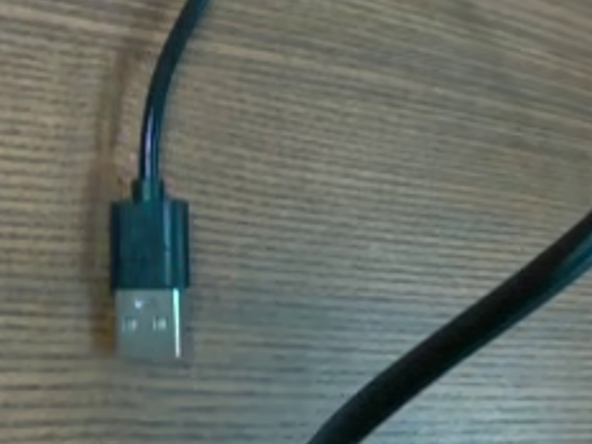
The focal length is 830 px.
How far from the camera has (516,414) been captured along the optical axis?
0.205m

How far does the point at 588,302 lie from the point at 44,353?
0.474 ft

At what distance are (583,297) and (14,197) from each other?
149 millimetres

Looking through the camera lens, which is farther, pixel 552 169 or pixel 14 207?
pixel 552 169

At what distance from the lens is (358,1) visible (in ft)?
0.618

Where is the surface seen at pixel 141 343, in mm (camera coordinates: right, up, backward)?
(-29, -23, -152)

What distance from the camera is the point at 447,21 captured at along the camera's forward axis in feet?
0.665

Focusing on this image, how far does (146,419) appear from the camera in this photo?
0.504 ft

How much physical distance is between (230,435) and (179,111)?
65mm

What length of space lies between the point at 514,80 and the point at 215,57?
0.085 metres

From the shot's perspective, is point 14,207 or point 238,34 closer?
point 14,207

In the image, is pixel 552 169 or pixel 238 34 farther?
pixel 552 169

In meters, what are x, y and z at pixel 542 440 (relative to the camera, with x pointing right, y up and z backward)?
(0.062, -0.056, -0.209)

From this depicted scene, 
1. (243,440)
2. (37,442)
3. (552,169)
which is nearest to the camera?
(37,442)

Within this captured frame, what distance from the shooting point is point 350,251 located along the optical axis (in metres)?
0.182

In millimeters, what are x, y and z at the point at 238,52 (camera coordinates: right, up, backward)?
(-12, 34, -171)

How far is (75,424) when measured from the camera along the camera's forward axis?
0.479 ft

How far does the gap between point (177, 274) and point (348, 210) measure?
4.7 cm

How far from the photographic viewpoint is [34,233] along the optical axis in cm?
14.5

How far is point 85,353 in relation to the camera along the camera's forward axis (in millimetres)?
148

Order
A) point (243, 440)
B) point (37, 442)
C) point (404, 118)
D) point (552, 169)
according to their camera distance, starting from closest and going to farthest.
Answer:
point (37, 442) → point (243, 440) → point (404, 118) → point (552, 169)

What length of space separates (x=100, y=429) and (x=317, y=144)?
7.4 centimetres

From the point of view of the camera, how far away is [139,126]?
0.158 metres
